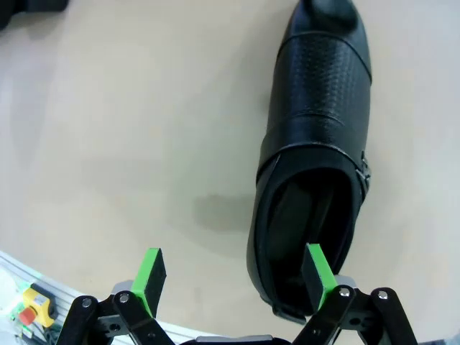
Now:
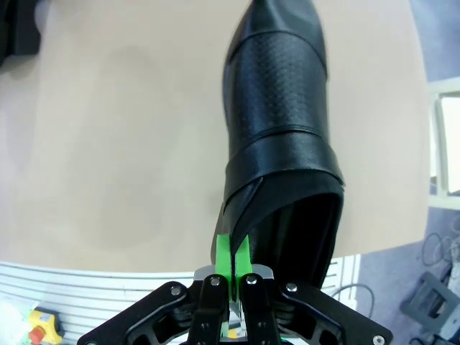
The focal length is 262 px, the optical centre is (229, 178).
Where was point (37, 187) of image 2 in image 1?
[40, 188]
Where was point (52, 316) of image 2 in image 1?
[47, 300]
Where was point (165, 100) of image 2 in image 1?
[233, 125]
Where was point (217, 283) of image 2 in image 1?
on the gripper
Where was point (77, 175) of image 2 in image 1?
[90, 192]
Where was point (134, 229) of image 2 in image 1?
hidden
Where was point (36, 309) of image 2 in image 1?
[32, 286]
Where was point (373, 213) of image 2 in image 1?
[428, 310]
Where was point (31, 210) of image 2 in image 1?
[31, 212]
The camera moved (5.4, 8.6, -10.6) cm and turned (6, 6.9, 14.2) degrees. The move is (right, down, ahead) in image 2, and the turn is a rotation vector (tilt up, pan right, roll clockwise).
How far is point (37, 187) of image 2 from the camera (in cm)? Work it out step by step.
Same point in image 1: (40, 188)
Lens distortion: too large to triangulate
Depth ≈ 34.0 cm
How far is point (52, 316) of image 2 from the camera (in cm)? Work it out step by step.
Same point in image 1: (47, 300)
Lens distortion: too large to triangulate
Depth ≈ 48.0 cm
